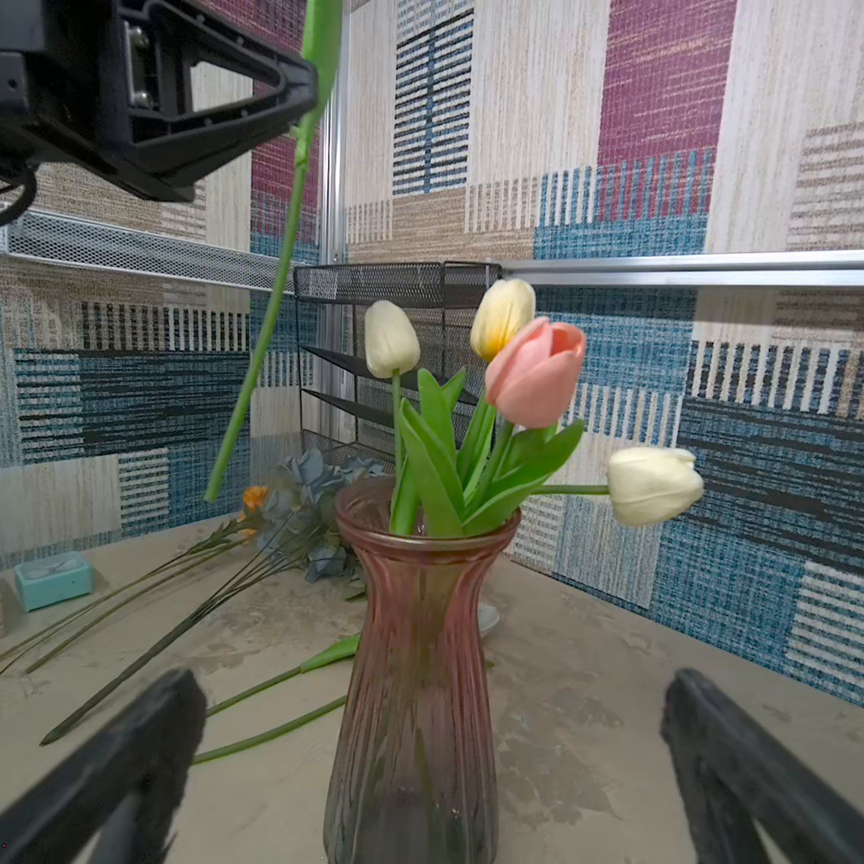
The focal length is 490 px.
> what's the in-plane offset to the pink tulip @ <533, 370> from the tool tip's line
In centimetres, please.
right by 3.9, up by 2.5
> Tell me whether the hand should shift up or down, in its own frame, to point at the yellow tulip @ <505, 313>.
up
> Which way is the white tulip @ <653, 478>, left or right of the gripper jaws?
right
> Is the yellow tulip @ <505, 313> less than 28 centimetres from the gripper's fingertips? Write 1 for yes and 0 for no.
1
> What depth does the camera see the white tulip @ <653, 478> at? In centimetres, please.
22.6
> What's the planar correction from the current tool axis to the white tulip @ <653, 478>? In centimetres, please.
right by 10.5, down by 3.5
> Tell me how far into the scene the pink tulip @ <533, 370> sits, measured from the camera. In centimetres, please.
17.6
